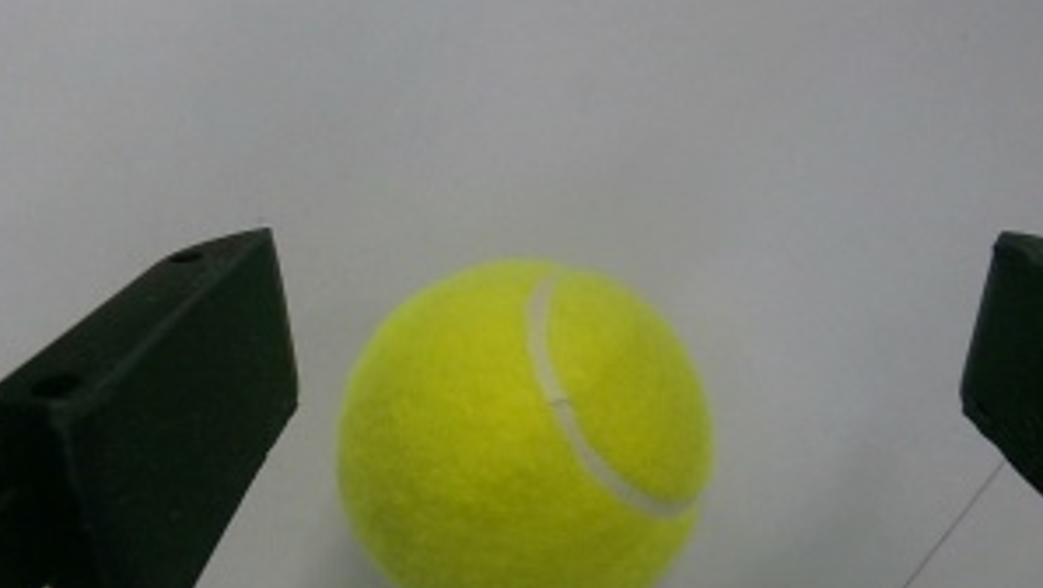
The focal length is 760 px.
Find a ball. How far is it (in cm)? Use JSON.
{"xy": [526, 446], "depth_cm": 10.9}
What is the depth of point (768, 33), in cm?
21.5
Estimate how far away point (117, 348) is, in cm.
6.7
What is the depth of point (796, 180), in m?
0.201
